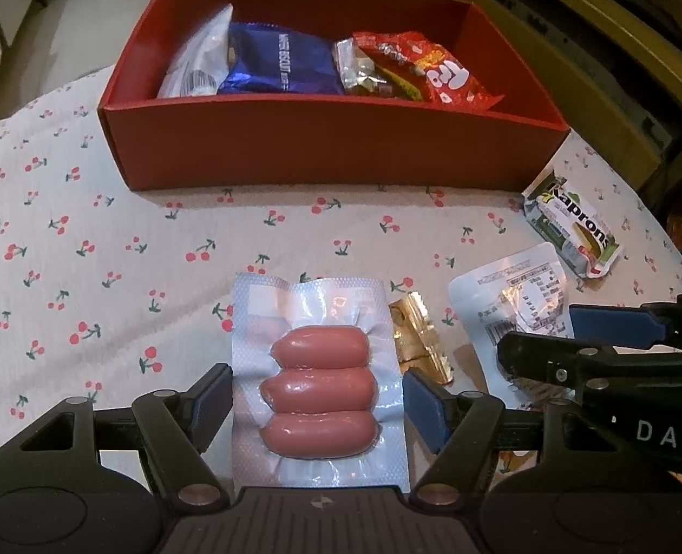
Measured from the camera, the closer of point <29, 297> and point <599, 162> is point <29, 297>.
Point <364, 35> has a depth from the camera of 256 millimeters.
Between point <163, 39> and point <583, 74>, the one closer to the camera is point <163, 39>.
The distance from the camera to point <317, 343> is 146 millimeters.
From where the picture was taken, point <144, 217> is about 221 millimeters away.
